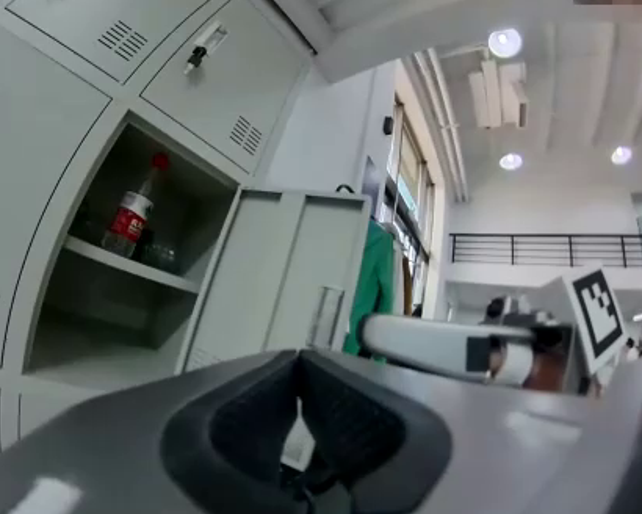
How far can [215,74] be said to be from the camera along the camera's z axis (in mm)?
349

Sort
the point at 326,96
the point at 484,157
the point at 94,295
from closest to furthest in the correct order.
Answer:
the point at 94,295 → the point at 326,96 → the point at 484,157

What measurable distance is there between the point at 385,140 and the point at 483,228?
4.69m

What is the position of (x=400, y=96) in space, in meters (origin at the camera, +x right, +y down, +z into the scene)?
(1.374, -2.596, 3.343)

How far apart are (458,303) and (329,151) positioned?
606.2 centimetres

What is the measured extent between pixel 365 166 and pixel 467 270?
4.96 metres

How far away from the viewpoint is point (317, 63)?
1244 mm

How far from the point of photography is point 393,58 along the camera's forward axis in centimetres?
111.0

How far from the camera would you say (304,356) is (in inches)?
4.11

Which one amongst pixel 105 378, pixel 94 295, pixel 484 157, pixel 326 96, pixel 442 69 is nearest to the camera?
pixel 105 378

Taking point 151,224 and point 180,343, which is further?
point 151,224

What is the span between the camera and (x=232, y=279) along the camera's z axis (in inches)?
15.20

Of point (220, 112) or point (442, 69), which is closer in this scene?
point (220, 112)

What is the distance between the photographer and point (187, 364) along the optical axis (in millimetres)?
358

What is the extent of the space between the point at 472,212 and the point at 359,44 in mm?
5808

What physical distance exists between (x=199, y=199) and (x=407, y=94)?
402.7 cm

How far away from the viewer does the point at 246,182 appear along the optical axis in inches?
17.34

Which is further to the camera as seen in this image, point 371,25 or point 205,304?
point 371,25

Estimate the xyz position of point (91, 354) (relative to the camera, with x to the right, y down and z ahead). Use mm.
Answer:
(-466, 221, 345)

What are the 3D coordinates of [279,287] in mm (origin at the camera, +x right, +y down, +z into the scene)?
(-63, 47, 356)

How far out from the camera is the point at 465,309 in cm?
579.0

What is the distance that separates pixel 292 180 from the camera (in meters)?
1.16

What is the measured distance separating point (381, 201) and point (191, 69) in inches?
75.44
